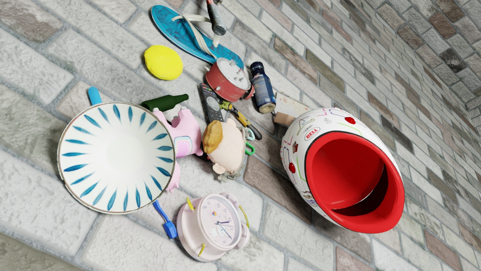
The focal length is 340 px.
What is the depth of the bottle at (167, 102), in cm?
73.4
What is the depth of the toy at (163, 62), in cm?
78.5
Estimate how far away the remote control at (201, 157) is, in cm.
73.1
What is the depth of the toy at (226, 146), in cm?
71.0
